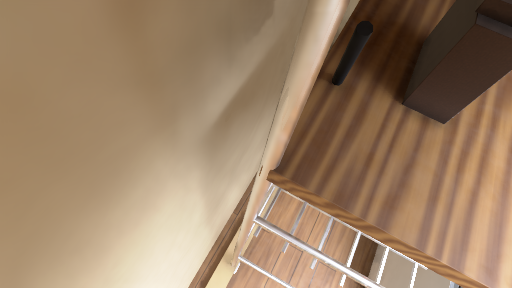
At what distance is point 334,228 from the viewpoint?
219.6cm

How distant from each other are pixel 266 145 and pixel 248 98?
0.473 meters

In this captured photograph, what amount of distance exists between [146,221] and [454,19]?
2.514 ft

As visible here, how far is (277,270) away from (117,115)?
1.890 m

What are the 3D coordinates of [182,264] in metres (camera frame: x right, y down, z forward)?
(-0.323, 0.529, 1.317)

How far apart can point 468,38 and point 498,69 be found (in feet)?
0.261

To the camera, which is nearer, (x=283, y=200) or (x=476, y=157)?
(x=476, y=157)

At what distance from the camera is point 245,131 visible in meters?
1.162

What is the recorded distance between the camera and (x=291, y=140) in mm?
595

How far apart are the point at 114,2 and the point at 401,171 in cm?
55.2

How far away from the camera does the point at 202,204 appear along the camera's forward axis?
1092mm

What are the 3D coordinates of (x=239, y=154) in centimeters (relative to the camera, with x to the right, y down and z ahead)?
(-7.1, 4.5, 128.5)

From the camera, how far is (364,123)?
0.635 m

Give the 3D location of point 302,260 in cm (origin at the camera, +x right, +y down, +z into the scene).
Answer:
(32.0, 80.1, 206.4)

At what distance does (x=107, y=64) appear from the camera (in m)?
0.317

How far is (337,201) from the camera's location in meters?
0.544

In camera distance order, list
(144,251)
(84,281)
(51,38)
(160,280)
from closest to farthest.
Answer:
(51,38), (84,281), (144,251), (160,280)

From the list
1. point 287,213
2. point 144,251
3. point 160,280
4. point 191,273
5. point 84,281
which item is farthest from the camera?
point 287,213

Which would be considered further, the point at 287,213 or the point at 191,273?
the point at 287,213

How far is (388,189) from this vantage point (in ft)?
1.862

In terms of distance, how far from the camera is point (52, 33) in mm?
244

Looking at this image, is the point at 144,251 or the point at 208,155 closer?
the point at 144,251

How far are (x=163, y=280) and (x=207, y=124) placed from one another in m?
0.722
